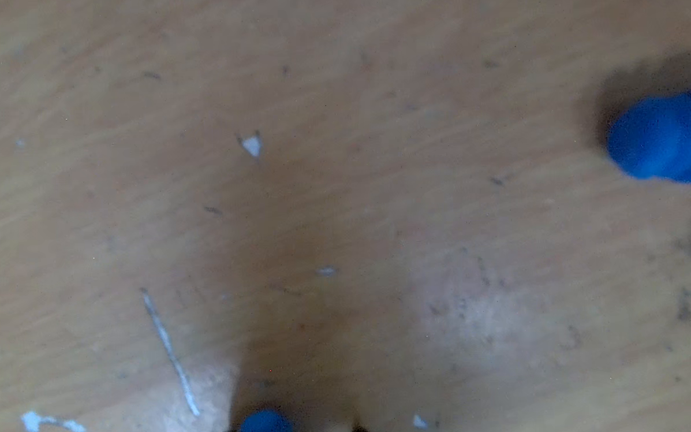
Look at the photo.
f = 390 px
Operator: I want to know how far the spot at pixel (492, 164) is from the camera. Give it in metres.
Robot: 0.082 m
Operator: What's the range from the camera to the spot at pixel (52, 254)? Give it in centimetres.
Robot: 7.6 cm
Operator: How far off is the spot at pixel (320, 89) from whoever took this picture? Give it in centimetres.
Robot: 7.6 cm
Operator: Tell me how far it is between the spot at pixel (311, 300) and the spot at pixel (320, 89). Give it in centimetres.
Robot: 4.1 cm
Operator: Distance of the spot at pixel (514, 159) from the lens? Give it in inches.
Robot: 3.2 in
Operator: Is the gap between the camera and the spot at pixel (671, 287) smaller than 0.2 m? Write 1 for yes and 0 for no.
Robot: 1
